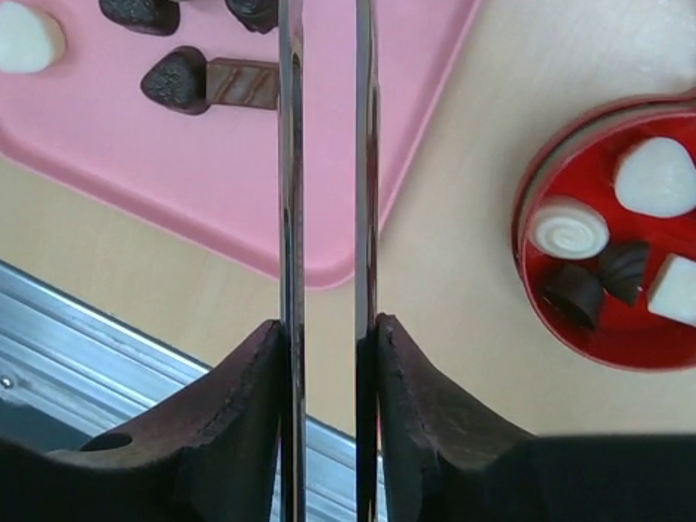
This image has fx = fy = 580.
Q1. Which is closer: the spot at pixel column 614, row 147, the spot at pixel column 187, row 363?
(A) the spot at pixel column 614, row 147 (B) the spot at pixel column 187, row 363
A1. (A)

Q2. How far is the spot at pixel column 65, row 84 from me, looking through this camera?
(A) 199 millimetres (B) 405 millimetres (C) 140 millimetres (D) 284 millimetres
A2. (D)

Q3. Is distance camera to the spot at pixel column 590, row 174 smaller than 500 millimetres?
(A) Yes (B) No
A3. (A)

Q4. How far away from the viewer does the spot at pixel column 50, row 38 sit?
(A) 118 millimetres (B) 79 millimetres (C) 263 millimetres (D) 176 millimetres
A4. (C)

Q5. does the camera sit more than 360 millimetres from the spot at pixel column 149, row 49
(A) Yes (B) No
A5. (B)

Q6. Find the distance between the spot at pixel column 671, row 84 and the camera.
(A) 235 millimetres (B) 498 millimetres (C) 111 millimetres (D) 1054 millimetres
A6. (A)

